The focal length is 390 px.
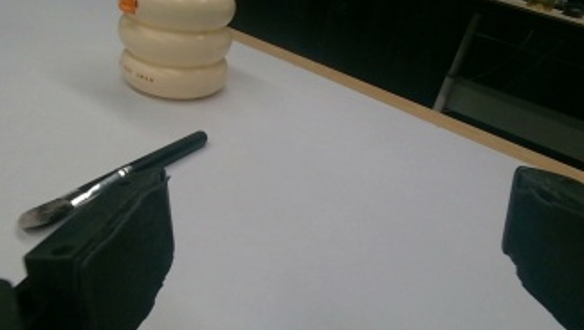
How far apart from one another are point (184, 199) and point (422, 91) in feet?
5.227

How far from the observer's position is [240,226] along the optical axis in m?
0.247

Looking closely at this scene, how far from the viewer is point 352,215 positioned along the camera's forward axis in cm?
27.6

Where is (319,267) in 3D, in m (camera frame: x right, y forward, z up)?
(0.017, 0.230, -0.060)

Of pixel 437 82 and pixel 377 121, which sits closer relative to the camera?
pixel 377 121

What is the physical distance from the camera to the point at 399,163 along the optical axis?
35.1 centimetres

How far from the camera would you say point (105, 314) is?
0.066m

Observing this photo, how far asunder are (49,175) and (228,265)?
0.439 feet

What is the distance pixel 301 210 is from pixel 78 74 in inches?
10.43

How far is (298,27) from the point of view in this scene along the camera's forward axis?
5.478 ft

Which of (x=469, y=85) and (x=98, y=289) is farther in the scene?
(x=469, y=85)

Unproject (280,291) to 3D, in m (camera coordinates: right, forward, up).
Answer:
(-0.006, 0.212, -0.068)

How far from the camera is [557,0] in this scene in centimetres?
109.5

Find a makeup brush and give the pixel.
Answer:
[112,181]

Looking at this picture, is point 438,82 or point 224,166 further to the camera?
point 438,82

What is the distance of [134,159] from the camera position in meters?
0.285

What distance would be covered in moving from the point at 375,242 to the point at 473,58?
1545 mm

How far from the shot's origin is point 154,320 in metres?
0.184
